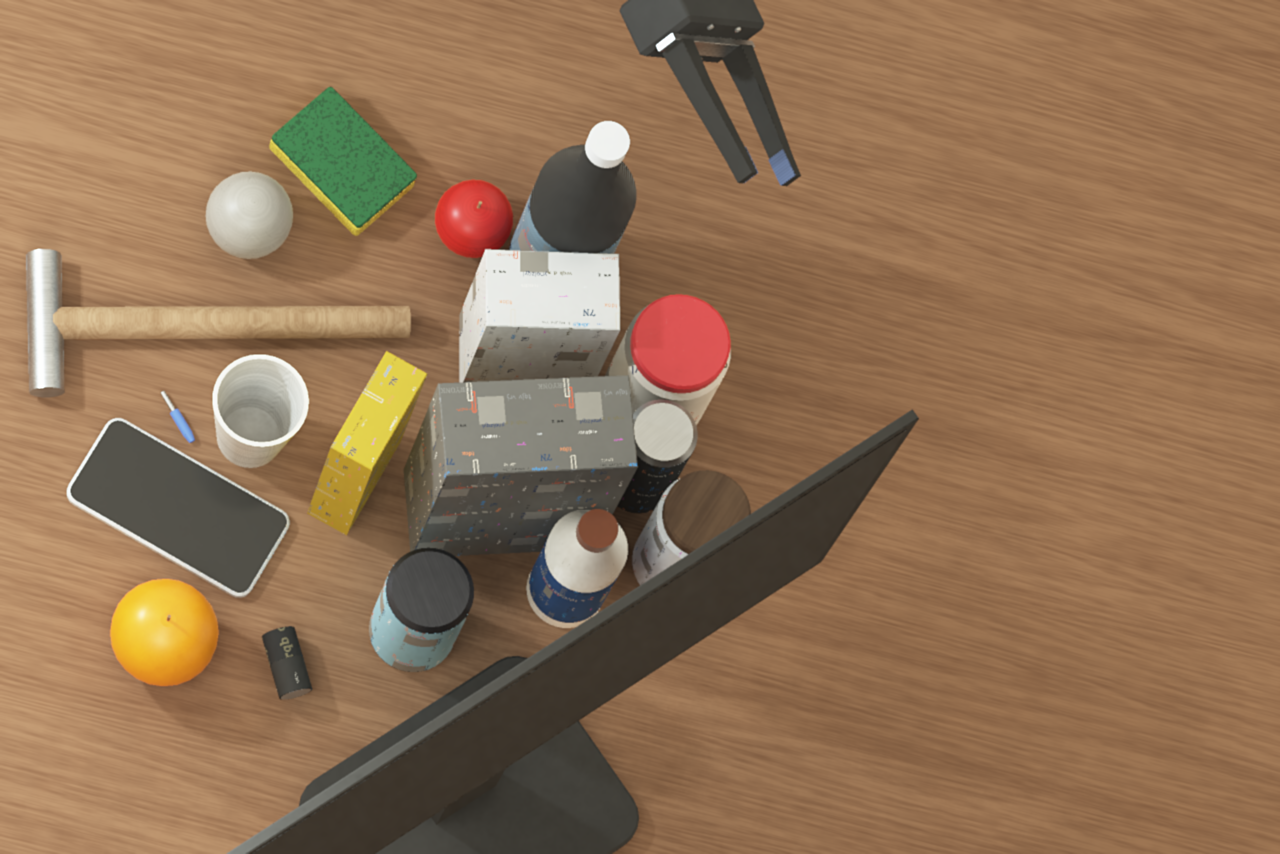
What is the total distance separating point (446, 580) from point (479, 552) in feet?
0.437

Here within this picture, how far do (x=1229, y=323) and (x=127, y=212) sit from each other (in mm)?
872

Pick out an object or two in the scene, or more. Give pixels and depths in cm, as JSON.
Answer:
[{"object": "plug", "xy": [178, 419], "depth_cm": 442.1}, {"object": "bottle", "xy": [577, 567], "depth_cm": 430.2}]

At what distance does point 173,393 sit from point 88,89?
25.4cm

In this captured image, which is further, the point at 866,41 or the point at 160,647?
the point at 866,41

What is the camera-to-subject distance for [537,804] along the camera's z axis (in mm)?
4374

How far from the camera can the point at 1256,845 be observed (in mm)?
4462

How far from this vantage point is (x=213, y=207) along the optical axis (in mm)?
4430

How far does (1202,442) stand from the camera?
4.552 metres

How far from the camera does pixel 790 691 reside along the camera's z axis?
174.83 inches

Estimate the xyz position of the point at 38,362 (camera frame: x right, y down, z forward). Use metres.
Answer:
(-0.456, -0.049, 4.399)

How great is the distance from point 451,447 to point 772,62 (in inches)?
21.07

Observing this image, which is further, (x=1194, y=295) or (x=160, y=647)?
(x=1194, y=295)

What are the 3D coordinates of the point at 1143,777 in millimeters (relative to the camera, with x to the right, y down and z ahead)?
(387, 270, 4464)

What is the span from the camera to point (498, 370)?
4.425m

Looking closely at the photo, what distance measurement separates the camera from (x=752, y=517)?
3.938 meters

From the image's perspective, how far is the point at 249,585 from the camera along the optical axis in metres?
4.391
